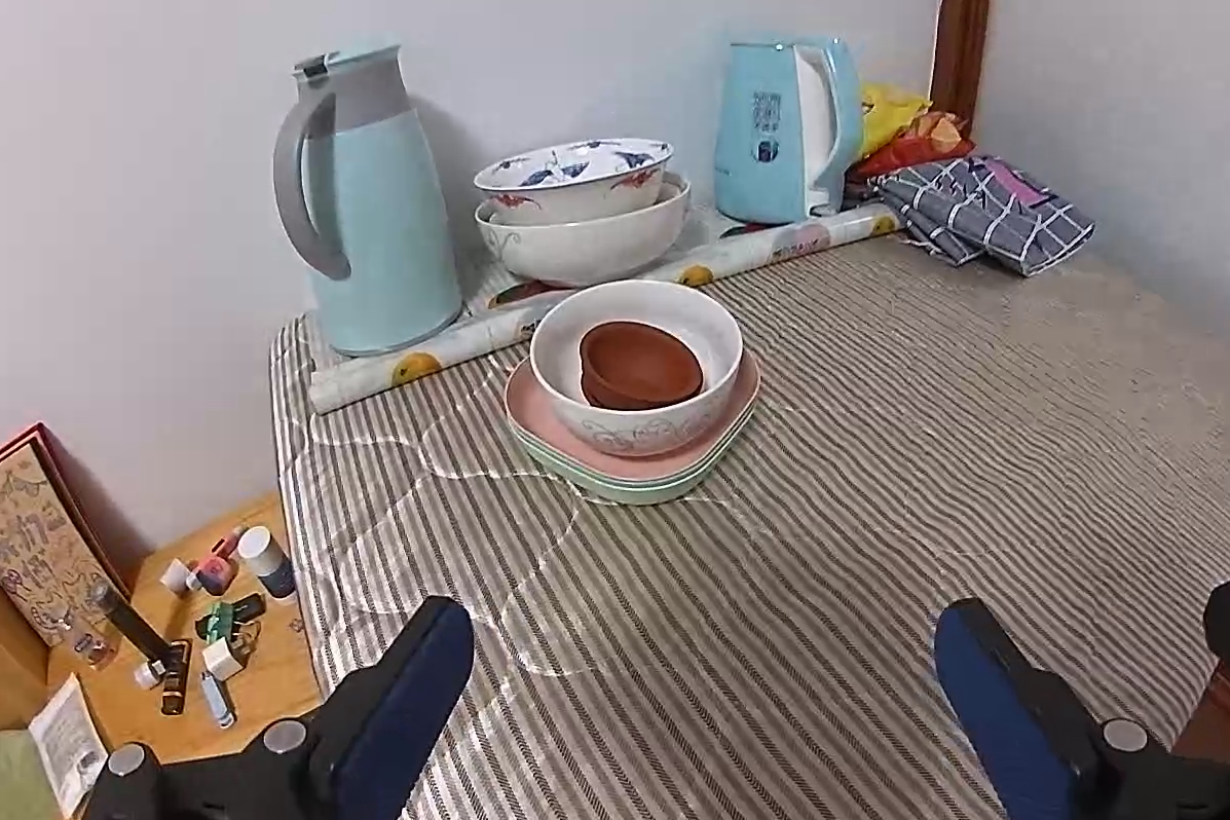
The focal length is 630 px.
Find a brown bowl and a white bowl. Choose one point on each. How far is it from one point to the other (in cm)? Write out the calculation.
Brown bowl: pixel (637, 365), depth ~ 37.4 cm
White bowl: pixel (676, 309), depth ~ 39.8 cm
Gap across the image ~ 4.4 cm
Depth gap = 39.8 - 37.4 = 2.4 cm
Straight-line distance = sqrt(gap across the image**2 + depth gap**2) = sqrt(4.4**2 + 2.4**2) = 5.0 cm
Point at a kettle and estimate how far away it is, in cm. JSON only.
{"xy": [357, 184], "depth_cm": 38.0}
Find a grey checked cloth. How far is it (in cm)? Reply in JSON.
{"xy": [973, 208], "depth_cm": 63.2}
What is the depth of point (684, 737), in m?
0.263
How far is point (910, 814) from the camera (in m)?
0.233
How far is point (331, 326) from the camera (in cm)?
44.9
